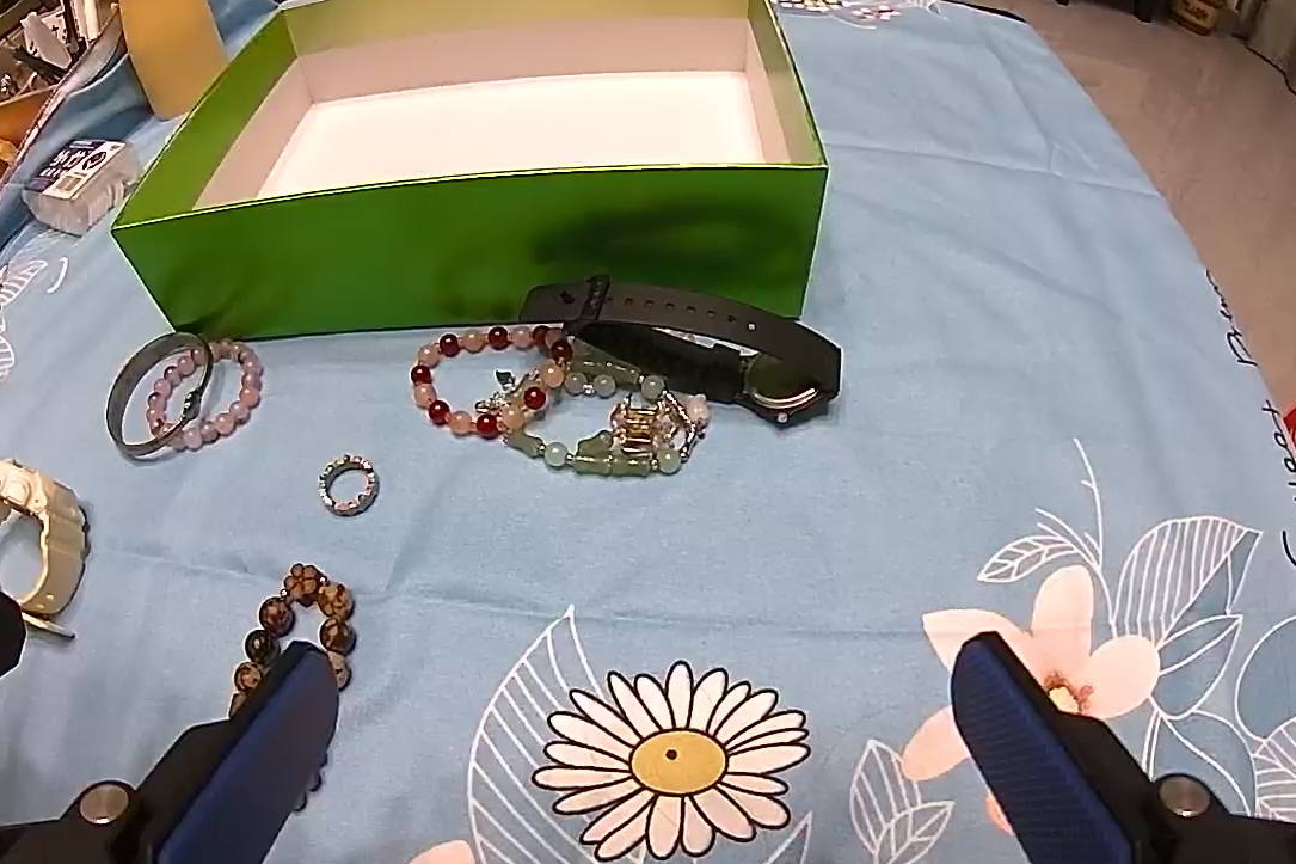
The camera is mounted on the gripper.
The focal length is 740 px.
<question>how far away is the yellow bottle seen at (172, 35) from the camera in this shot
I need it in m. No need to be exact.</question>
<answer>0.37m</answer>
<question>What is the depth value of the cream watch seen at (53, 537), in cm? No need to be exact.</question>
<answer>20cm</answer>
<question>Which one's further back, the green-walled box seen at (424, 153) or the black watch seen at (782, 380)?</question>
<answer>the green-walled box</answer>
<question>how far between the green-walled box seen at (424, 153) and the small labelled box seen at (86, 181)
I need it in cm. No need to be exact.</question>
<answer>22cm</answer>
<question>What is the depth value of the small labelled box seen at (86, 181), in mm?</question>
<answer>326mm</answer>
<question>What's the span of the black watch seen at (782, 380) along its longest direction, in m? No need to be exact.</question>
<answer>0.11m</answer>
